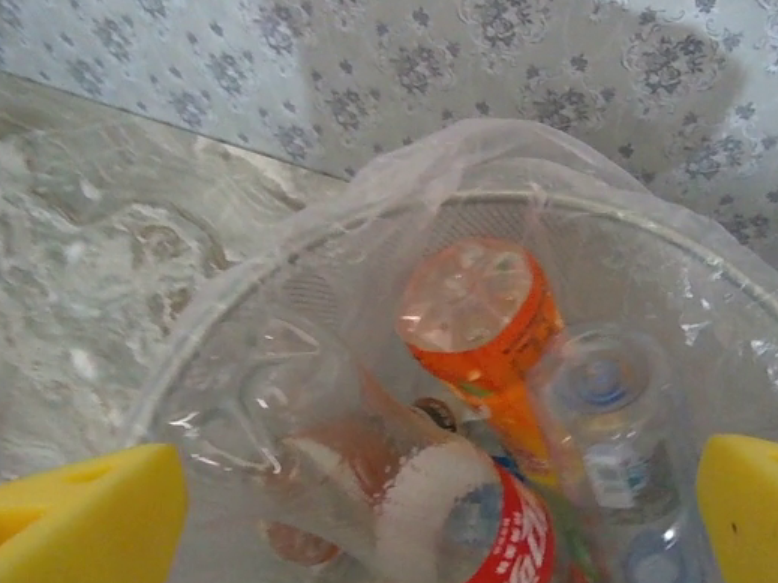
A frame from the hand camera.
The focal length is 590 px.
1. how far to the red label at x=514, y=574 from gripper tips in each direction
Give it in inches.
Move 1.2 inches to the right, 5.6 inches down and 3.2 inches forward.
2. my fingertips and the bottle at x=601, y=388: how far apart, in inches?
About 4.7 inches.
